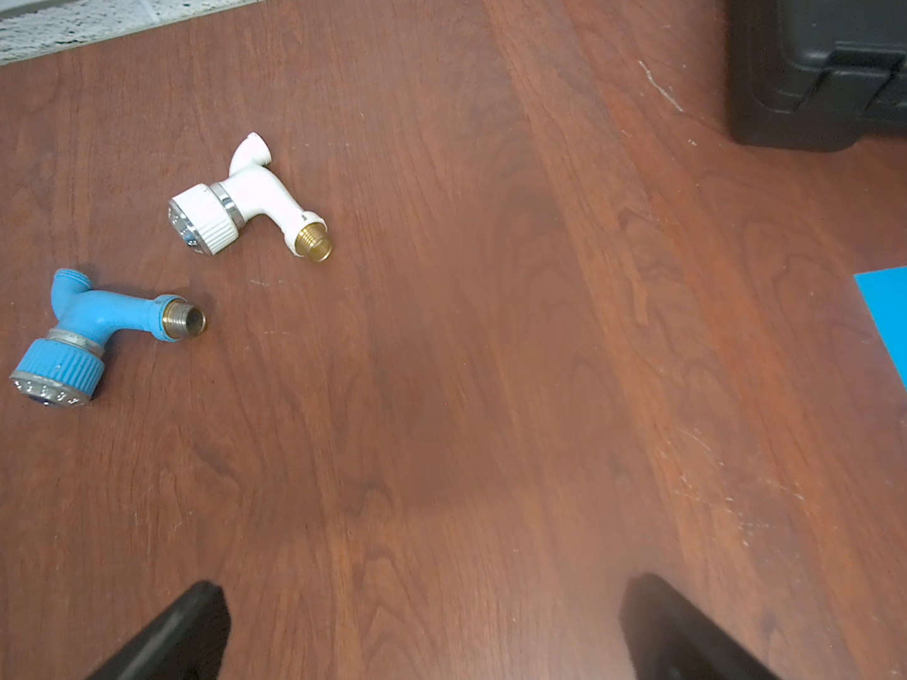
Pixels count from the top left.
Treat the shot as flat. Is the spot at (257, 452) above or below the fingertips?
above
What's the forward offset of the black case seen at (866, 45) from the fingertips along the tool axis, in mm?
220
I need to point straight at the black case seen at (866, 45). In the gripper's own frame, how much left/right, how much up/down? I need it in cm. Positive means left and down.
(-24.2, -12.3)
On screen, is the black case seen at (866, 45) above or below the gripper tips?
above
